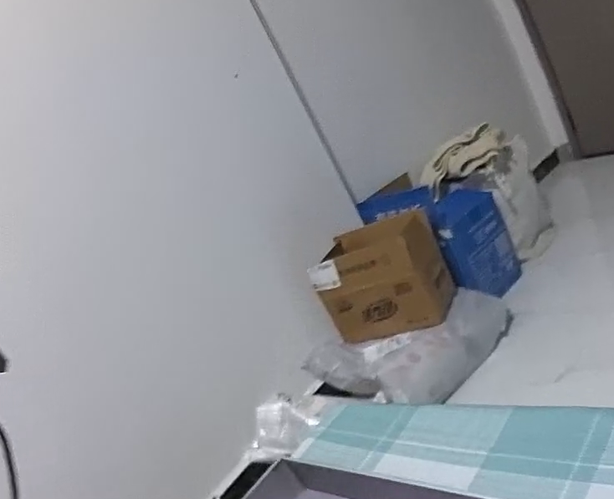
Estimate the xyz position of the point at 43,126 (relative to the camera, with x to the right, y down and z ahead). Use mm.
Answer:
(-541, -280, 938)

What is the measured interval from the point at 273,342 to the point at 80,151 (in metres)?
0.621

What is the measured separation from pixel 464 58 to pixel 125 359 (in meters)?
1.637

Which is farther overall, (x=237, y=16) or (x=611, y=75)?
(x=611, y=75)

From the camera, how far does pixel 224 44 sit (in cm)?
122.4

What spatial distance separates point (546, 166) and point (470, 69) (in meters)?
0.668

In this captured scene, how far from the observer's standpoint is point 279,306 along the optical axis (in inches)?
48.04

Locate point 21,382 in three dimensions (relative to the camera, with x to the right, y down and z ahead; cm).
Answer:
(-54.9, 19.7, 84.6)

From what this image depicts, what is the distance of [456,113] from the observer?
5.918 feet

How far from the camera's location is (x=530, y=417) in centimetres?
27.8

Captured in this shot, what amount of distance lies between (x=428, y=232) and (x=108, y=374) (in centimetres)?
76.1

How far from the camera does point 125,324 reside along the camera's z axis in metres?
0.995

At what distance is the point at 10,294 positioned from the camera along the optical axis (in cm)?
86.3

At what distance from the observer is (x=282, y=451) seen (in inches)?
41.80

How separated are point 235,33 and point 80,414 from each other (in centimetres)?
93.8

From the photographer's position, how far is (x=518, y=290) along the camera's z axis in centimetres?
133.6

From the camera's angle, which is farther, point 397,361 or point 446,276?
point 446,276

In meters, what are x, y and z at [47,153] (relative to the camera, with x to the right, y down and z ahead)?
(-0.526, -0.223, 0.940)

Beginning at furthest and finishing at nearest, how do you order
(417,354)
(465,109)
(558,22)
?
1. (558,22)
2. (465,109)
3. (417,354)

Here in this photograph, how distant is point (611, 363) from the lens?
86.5 cm

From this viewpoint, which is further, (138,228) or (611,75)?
(611,75)

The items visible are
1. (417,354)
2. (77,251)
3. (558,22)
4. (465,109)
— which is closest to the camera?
(77,251)

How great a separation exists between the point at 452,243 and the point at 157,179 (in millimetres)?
703
